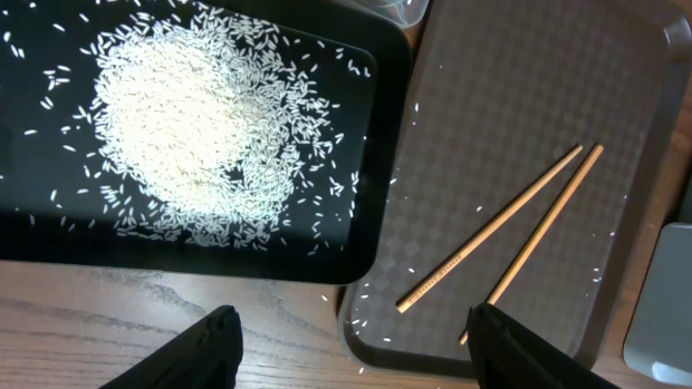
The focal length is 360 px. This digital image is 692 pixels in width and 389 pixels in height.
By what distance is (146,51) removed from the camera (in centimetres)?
24.0

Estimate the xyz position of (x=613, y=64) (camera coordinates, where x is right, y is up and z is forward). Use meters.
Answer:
(0.268, 0.131, 0.355)

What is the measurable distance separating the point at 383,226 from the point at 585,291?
249 millimetres

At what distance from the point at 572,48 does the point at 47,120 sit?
16.81 inches

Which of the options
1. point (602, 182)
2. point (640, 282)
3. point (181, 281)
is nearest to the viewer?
point (181, 281)

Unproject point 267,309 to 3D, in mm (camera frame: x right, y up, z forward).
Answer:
(-62, -91, 287)

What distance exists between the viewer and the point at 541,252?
35.5 centimetres

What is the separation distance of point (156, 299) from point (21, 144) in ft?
0.428

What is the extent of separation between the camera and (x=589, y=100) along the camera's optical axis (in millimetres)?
352

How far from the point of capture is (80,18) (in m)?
0.227

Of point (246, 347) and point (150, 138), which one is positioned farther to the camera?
point (246, 347)

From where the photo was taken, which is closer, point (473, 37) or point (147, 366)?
point (147, 366)

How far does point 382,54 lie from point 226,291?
0.217m

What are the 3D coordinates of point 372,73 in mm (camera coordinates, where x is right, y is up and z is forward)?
(21, 96, 285)

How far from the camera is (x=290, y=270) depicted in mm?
267

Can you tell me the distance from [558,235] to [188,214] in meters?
0.343

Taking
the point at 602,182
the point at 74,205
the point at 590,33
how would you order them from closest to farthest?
1. the point at 74,205
2. the point at 590,33
3. the point at 602,182

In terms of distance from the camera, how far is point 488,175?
0.327 meters

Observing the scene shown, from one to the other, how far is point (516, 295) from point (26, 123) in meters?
0.413

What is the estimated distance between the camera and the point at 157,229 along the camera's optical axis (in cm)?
25.4

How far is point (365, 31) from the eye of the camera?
26.0cm

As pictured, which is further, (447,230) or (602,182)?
(602,182)

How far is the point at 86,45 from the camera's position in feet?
0.754
